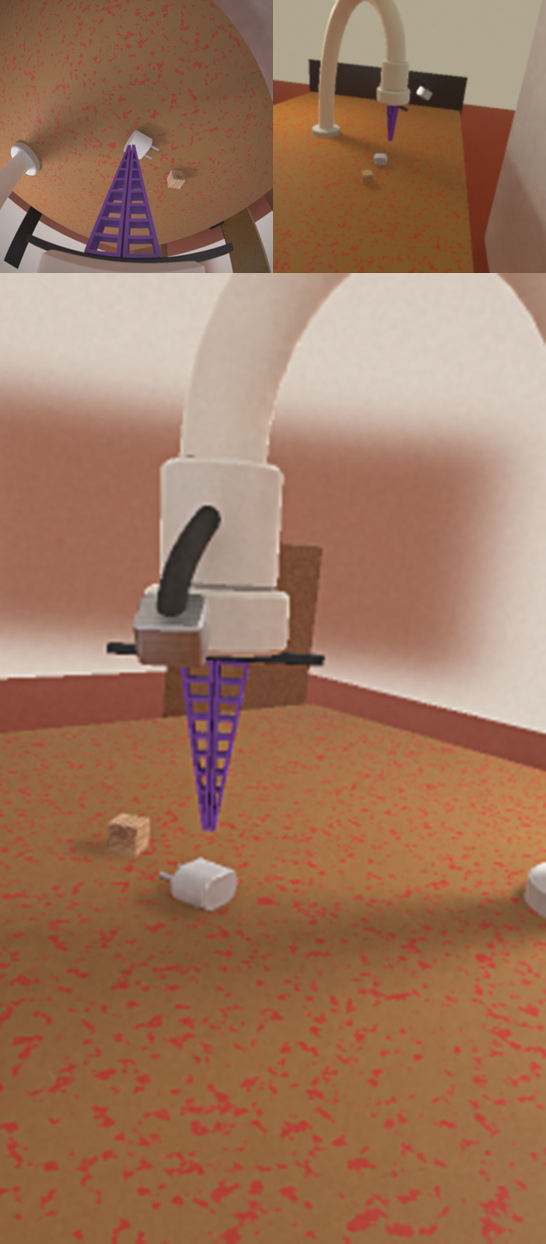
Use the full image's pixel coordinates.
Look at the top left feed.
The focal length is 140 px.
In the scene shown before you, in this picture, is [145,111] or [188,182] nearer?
[145,111]

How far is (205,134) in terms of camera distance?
0.654ft

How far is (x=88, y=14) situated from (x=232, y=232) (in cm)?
225.3

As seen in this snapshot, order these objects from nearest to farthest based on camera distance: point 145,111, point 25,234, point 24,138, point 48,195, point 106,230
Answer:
point 145,111 → point 24,138 → point 48,195 → point 106,230 → point 25,234

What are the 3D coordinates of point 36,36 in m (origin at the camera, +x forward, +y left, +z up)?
(0.132, 0.158, 0.158)

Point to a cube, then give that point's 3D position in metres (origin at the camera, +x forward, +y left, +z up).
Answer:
[175, 179], at (0.218, -0.067, -0.073)

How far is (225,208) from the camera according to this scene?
31.4 centimetres

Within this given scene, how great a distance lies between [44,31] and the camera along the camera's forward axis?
129 millimetres

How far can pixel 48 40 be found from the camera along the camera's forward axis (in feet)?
0.45

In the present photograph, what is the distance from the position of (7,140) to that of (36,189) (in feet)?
0.60

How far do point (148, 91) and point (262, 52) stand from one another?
56.7 cm

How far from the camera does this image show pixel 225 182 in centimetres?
25.4

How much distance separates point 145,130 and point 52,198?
0.37m

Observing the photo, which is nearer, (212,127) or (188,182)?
(212,127)

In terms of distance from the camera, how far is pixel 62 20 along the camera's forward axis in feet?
0.41

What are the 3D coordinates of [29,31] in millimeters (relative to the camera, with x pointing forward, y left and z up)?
(125, 177, 174)

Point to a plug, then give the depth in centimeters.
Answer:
(141,144), 18.7 centimeters

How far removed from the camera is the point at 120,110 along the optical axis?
0.19 metres

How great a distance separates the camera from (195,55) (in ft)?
0.47
